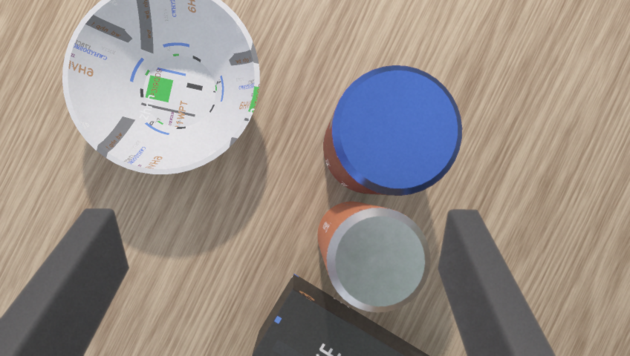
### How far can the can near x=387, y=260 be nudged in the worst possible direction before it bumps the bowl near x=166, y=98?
81 millimetres

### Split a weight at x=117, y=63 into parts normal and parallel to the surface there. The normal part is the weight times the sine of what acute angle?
40 degrees

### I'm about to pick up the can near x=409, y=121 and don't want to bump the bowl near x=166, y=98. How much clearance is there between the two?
51 millimetres

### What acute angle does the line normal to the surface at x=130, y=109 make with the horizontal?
42 degrees

